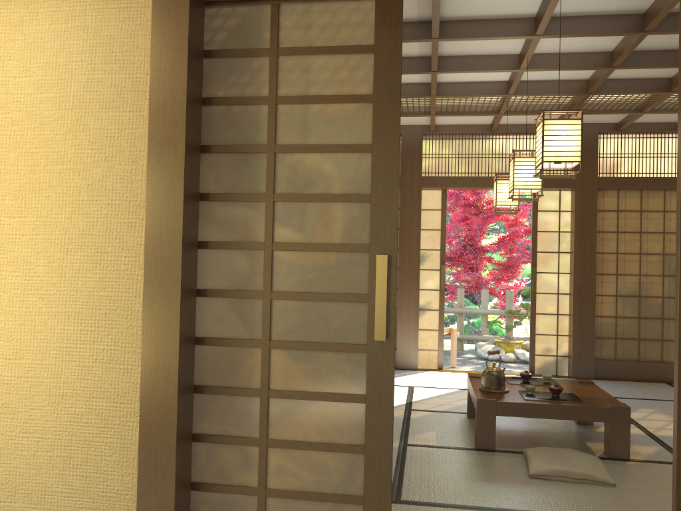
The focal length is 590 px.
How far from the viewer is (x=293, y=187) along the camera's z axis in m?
2.17

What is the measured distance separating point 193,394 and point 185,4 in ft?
4.60

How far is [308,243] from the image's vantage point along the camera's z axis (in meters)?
2.15

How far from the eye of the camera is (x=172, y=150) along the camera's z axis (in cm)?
205

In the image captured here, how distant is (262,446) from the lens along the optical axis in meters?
2.16

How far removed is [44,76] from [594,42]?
13.2 ft

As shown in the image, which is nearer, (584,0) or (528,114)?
(584,0)

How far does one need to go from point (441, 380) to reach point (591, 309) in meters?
1.98

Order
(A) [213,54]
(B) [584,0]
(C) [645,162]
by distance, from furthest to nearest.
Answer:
(C) [645,162] → (B) [584,0] → (A) [213,54]

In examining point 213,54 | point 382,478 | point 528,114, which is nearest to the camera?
point 382,478

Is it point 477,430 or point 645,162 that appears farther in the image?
point 645,162

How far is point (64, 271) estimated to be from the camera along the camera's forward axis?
84.9 inches

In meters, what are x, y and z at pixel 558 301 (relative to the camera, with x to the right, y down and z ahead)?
(2.64, 0.55, 7.13)

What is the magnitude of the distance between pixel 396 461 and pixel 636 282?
4520 mm

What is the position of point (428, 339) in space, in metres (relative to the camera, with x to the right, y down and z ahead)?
(1.10, 1.05, 7.34)

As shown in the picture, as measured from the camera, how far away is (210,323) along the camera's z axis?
7.24ft

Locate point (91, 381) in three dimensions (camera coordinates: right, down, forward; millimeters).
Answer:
(-900, 456, 2132)

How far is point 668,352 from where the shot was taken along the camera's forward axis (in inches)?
269

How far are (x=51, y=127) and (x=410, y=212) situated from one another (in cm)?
539

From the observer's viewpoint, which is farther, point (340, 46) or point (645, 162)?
point (645, 162)

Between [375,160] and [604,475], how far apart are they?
256 cm

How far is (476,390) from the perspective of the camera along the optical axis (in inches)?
173

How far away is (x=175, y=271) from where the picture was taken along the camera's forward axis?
2040 millimetres
